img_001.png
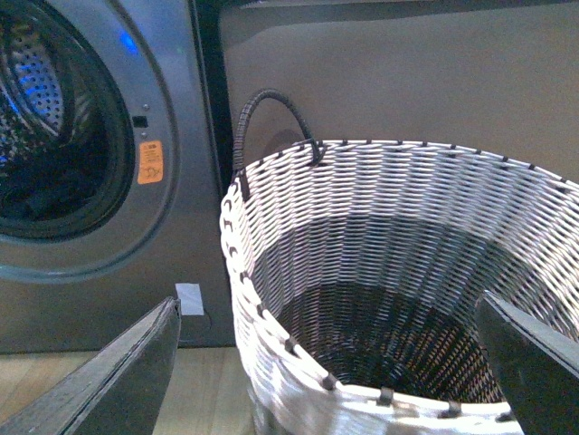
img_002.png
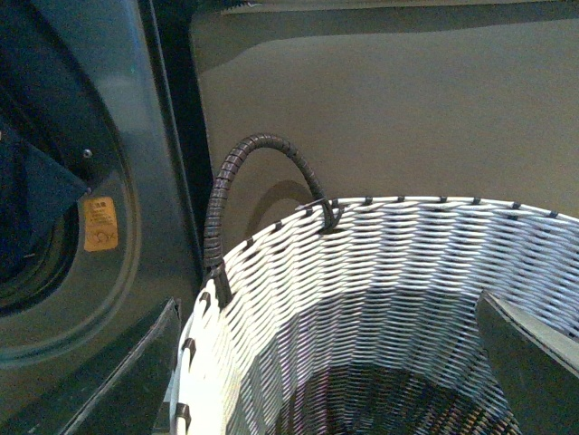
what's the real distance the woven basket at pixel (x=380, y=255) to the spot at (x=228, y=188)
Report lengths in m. 0.205
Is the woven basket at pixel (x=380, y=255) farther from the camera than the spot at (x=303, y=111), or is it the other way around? woven basket at pixel (x=380, y=255)
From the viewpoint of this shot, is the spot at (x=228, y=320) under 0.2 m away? nope
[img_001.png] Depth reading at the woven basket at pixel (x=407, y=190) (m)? 0.462
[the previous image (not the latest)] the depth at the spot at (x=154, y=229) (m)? 0.515
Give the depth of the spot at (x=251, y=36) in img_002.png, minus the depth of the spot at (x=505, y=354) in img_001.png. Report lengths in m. 0.215
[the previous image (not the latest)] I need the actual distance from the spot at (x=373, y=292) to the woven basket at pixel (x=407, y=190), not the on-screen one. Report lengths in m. 0.171
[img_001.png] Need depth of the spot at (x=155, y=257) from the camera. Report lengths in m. 0.539
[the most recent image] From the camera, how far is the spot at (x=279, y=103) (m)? 0.325
